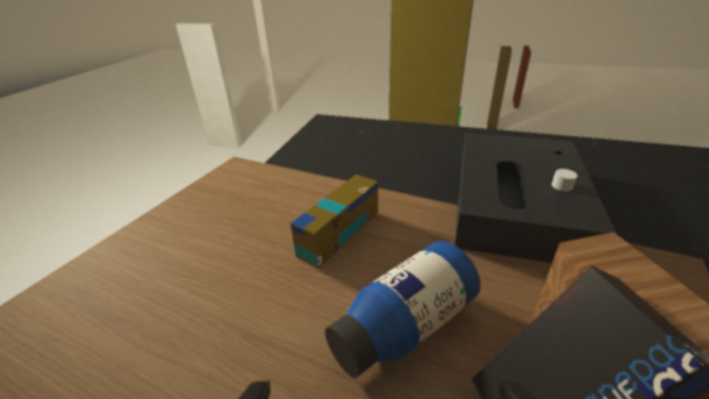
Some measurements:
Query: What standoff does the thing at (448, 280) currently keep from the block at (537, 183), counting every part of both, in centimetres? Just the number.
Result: 4.1
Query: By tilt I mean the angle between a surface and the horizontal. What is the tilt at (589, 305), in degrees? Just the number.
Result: 56
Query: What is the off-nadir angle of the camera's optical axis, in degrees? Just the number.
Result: 56
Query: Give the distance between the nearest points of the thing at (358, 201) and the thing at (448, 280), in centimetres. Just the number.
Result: 5.7
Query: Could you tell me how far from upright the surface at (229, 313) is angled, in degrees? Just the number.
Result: 90
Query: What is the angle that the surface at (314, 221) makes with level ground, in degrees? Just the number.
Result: 0
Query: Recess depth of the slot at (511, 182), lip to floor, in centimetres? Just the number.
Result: 1.4
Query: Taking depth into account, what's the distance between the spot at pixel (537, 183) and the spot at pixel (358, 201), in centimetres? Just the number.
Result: 15.2
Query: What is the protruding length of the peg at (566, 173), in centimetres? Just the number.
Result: 1.2
